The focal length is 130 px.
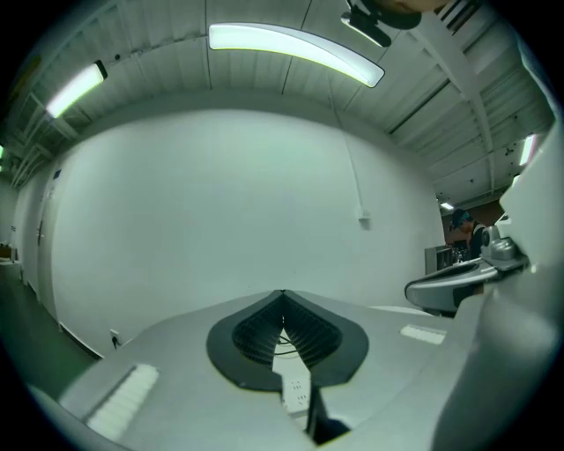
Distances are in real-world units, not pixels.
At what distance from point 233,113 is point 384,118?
5.953 ft

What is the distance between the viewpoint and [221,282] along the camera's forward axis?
0.601 metres

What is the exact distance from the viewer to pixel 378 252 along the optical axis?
849mm

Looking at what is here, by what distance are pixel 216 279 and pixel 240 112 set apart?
1199mm

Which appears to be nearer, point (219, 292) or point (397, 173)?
point (219, 292)

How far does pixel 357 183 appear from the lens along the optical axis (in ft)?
3.050

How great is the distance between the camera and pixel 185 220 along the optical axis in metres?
0.620

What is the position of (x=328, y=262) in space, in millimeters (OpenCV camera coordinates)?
(275, 221, 746)

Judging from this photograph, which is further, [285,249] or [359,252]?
[359,252]

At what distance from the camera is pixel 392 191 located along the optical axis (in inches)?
40.81

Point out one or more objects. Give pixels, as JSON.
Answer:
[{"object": "strip", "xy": [296, 391]}]

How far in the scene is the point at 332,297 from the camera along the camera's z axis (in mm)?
706

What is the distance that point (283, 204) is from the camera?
757 mm

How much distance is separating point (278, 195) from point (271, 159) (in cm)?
25.9

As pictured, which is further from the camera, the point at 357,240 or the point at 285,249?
the point at 357,240

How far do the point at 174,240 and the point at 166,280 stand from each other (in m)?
0.215

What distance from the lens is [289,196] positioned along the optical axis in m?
0.776

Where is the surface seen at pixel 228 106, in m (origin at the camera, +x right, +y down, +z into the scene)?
(-0.440, -0.988, 0.840)
